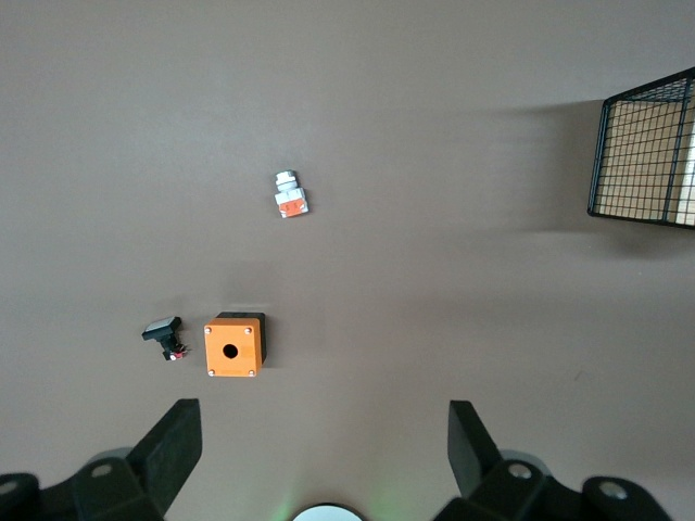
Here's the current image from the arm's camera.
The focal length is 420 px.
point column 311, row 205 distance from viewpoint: 0.611 m
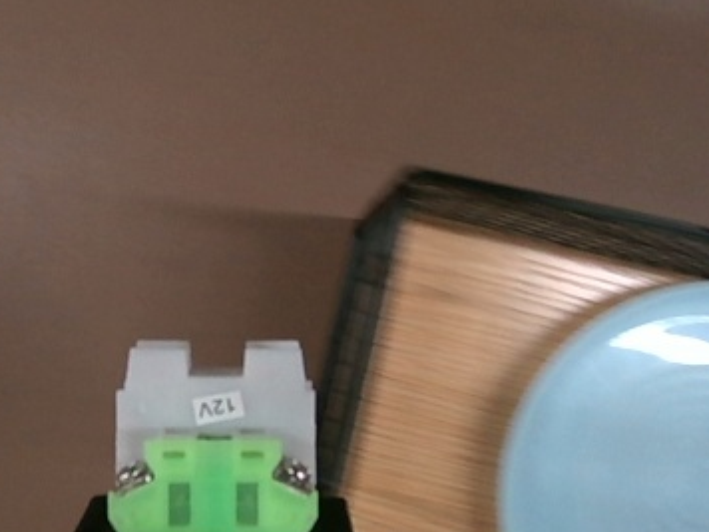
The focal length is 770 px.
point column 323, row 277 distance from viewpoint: 0.504 m
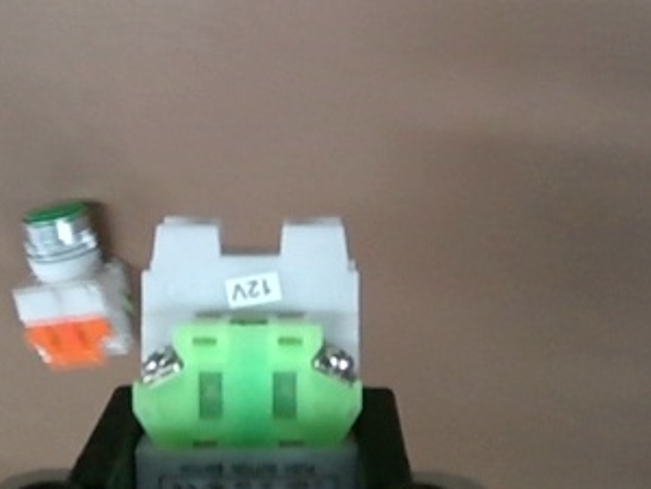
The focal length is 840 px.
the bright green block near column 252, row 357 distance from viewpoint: 0.147 m
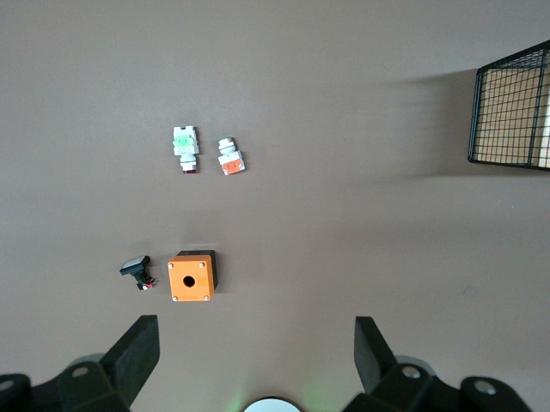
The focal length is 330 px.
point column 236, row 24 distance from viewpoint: 0.563 m
